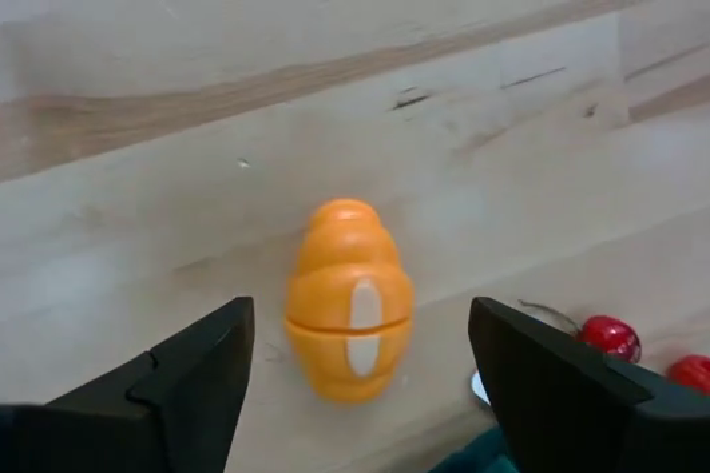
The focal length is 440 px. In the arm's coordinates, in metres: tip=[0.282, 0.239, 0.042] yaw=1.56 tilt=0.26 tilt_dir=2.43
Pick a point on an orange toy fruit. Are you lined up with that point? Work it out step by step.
Orange toy fruit: at (348, 322)
Going straight down, the gripper lands at: (352, 296)
Gap right in the picture: about -0.001 m
Gap up in the picture: about -0.008 m
Picture right, in the arm's axes = (cos(yaw), sin(yaw)) = (cos(1.56), sin(1.56)) = (0.011, 1.000)
Picture up, in the arm's axes = (-sin(yaw), cos(yaw)) = (-1.000, 0.011)
Move = gap right * picture right + gap up * picture up = -0.001 * (0.011, 1.000) + (-0.008) * (-1.000, 0.011) = (0.008, -0.001) m
New position = tip + move = (0.282, 0.239) + (0.008, -0.001) = (0.290, 0.238) m
Length of the move = sqrt(0.008^2 + (-0.001)^2) = 0.008 m
Lined up (within 0.02 m)? 0.008 < 0.02, so yes
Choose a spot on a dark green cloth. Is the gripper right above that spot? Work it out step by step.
Dark green cloth: at (479, 461)
Going straight down, the gripper lands at: (352, 296)
Gap right in the picture: about 0.054 m
Gap up in the picture: about -0.072 m
Picture right, in the arm's axes = (cos(yaw), sin(yaw)) = (cos(1.56), sin(1.56)) = (0.011, 1.000)
Picture up, in the arm's axes = (-sin(yaw), cos(yaw)) = (-1.000, 0.011)
Move = gap right * picture right + gap up * picture up = 0.054 * (0.011, 1.000) + (-0.072) * (-1.000, 0.011) = (0.073, 0.053) m
New position = tip + move = (0.282, 0.239) + (0.073, 0.053) = (0.355, 0.292) m
Length of the move = sqrt(0.073^2 + 0.053^2) = 0.090 m
Lined up (within 0.02 m)? 0.090 >= 0.02, so no
